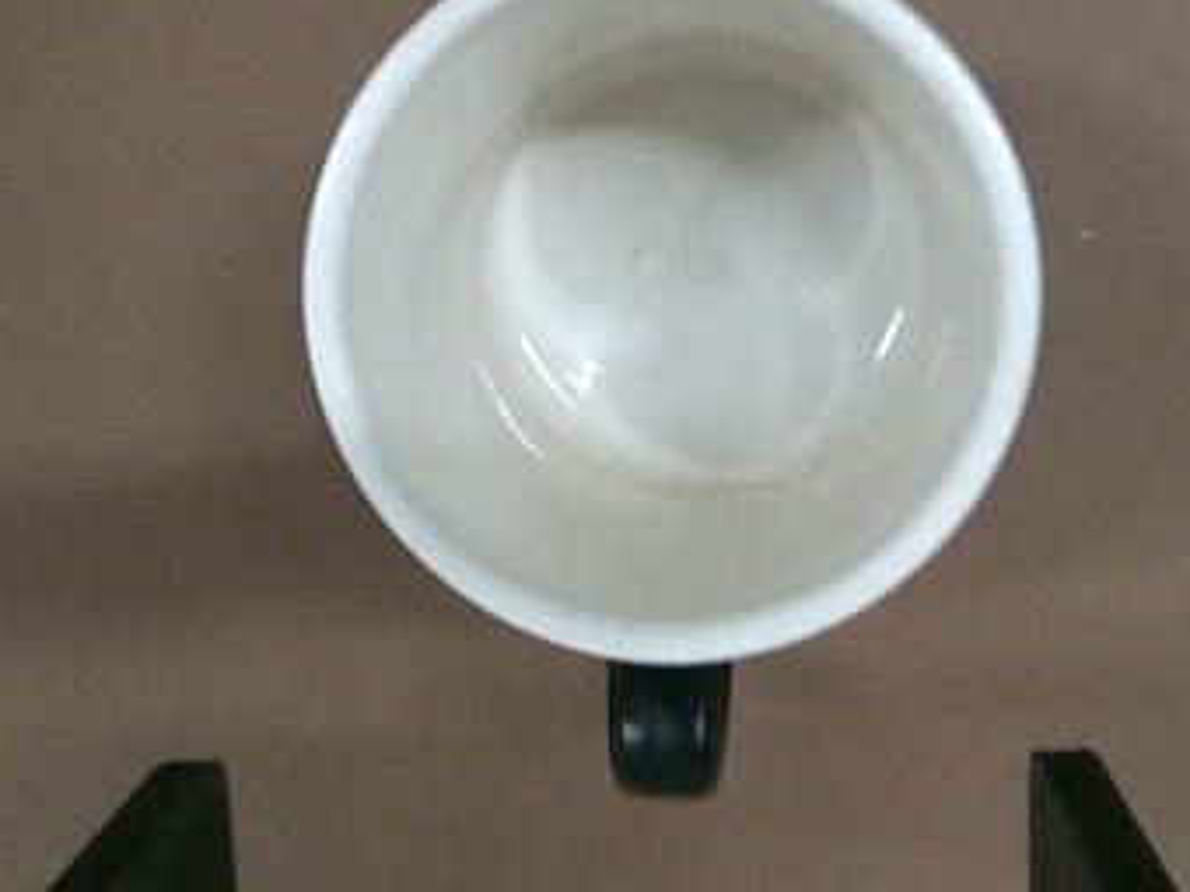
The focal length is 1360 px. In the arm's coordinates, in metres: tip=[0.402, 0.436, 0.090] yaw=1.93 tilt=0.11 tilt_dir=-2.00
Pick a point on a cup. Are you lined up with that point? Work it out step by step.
Cup: at (673, 292)
Where the gripper would land: (663, 696)
Gap right in the picture ~ -0.003 m
Gap up in the picture ~ 0.055 m
Picture right, in the arm's axes = (cos(yaw), sin(yaw)) = (cos(1.93), sin(1.93)) = (-0.352, 0.936)
Picture up, in the arm's axes = (-sin(yaw), cos(yaw)) = (-0.936, -0.352)
Move = gap right * picture right + gap up * picture up = -0.003 * (-0.352, 0.936) + 0.055 * (-0.936, -0.352) = (-0.050, -0.022) m
New position = tip + move = (0.402, 0.436) + (-0.050, -0.022) = (0.352, 0.414) m
Length of the move = sqrt((-0.050)**2 + (-0.022)**2) = 0.055 m
Lined up (within 0.02 m)? 0.055 >= 0.02, so no
